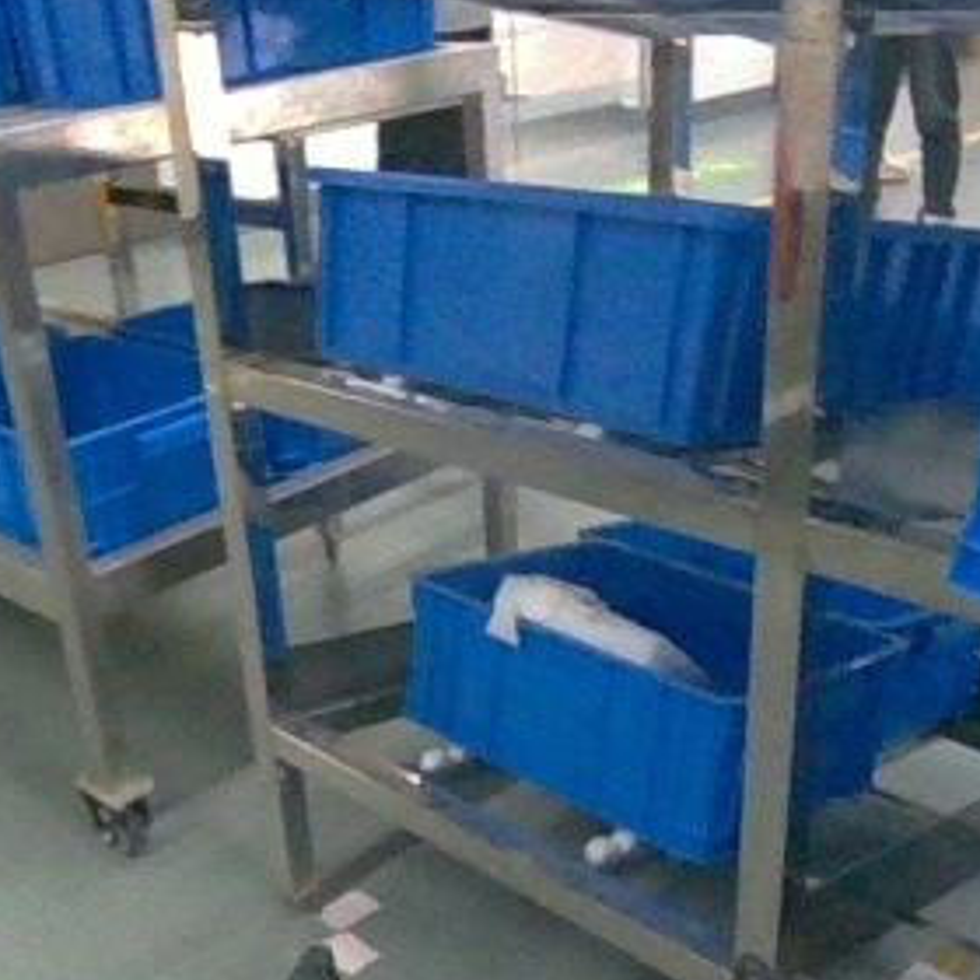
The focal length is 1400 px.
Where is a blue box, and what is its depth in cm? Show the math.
Position in the image: (561, 302)
Opposite edges: (526, 406), (547, 190)
Span in pixels = √((547 - 526)² + (406 - 190)²) = 217 px
True span ≈ 17.1 cm
Distance = focal length × true span / span in pixels = 1400 × 17.1 / 217 = 110.3 cm
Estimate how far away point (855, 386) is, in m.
1.20
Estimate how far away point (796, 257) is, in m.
0.88
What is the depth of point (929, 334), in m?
1.31
